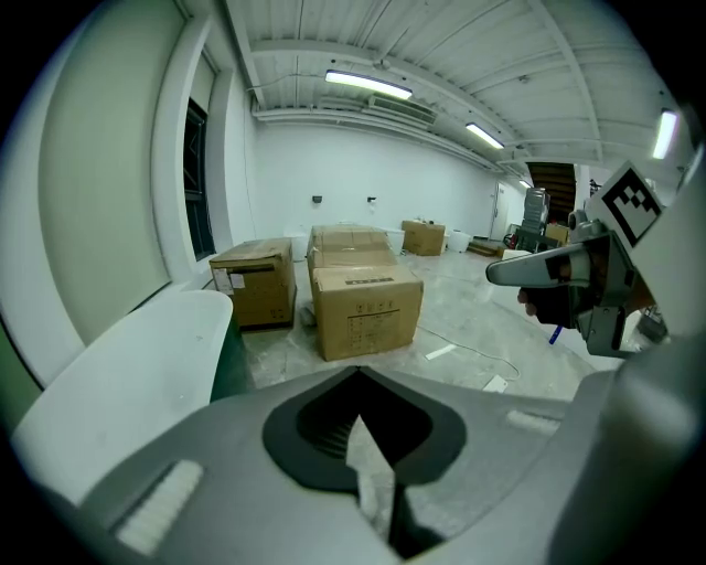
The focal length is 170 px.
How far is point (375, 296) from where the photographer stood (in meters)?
0.778

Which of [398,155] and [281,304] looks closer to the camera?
[281,304]

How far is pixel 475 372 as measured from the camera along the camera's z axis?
0.787 m

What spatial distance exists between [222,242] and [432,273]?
105.73 inches

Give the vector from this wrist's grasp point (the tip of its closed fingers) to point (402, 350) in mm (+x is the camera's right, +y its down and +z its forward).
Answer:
(289, 347, 871)

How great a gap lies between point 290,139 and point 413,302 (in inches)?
128.14

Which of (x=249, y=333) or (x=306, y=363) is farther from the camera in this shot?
(x=249, y=333)

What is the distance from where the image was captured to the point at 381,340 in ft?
3.018

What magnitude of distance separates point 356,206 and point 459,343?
292.6cm

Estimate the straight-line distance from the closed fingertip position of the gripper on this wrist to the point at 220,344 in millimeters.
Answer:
358

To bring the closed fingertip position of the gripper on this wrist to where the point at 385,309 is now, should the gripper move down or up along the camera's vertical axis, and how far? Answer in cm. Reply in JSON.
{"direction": "down", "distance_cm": 6.5}

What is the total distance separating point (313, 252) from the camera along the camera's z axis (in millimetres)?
996

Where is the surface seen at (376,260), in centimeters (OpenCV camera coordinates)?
(14.8, -16.4, 108.4)

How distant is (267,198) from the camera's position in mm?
2513

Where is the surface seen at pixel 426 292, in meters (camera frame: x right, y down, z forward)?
(0.770, 0.075, 1.701)

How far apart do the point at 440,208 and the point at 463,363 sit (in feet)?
12.807

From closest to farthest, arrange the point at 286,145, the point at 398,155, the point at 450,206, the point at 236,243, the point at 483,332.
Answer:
the point at 483,332, the point at 236,243, the point at 286,145, the point at 398,155, the point at 450,206

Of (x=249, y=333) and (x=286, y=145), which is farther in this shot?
(x=286, y=145)

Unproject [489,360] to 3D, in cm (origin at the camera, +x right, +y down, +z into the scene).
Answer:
(86.8, 47.9, 85.2)

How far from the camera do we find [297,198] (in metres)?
2.691

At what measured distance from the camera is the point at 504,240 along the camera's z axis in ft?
12.495

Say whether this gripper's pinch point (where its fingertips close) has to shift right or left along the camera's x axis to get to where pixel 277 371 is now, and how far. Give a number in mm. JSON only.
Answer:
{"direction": "left", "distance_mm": 428}

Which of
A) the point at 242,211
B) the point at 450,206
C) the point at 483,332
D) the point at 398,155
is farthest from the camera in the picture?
the point at 450,206

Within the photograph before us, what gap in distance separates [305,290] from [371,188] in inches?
98.55

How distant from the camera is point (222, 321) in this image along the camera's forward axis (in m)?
0.371

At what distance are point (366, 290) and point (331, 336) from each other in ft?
0.955

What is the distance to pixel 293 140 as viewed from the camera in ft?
7.375
